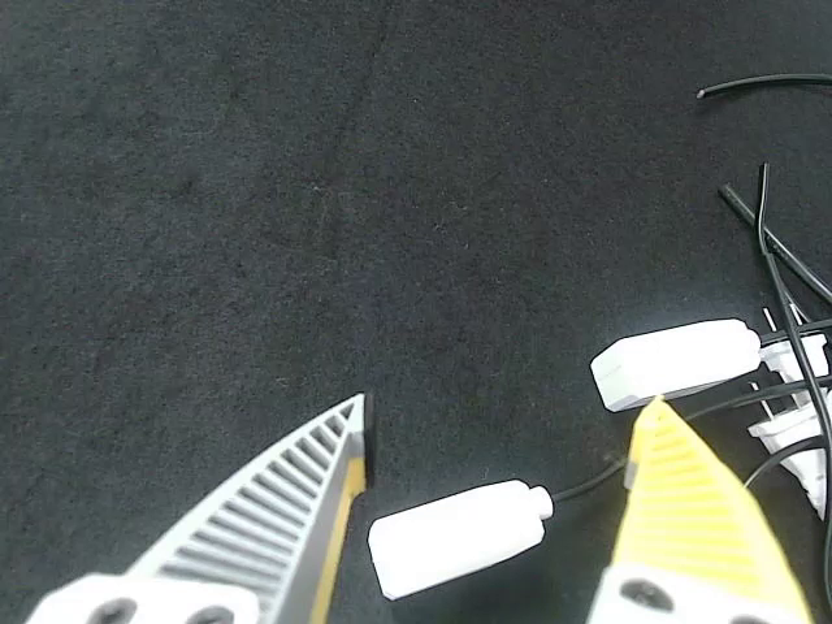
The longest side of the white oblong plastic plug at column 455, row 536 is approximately 5.7 cm.
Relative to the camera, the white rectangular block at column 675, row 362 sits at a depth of 19.1 cm.
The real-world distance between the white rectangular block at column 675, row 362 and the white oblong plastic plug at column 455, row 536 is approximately 9.1 cm.
